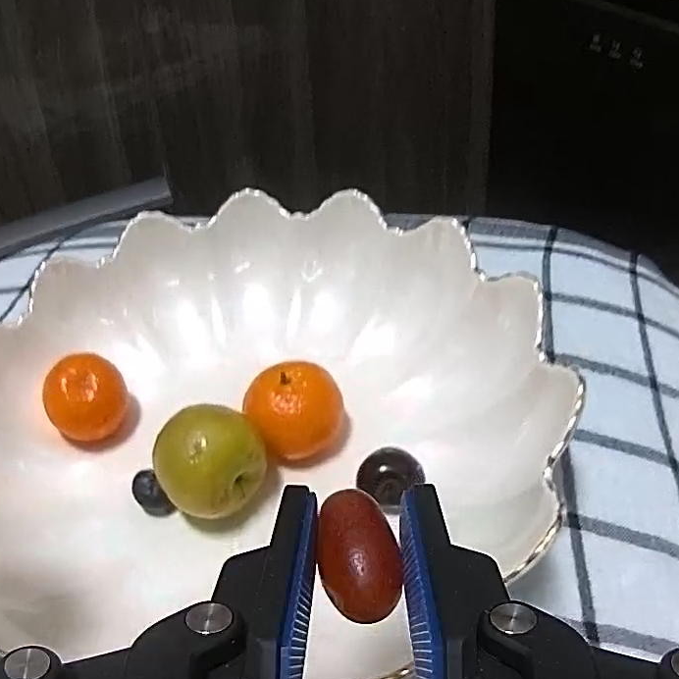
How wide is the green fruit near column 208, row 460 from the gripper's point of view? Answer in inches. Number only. 1.9
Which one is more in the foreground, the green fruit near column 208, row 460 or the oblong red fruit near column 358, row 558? oblong red fruit
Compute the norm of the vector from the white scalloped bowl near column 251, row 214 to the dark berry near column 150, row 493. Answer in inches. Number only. 6.8
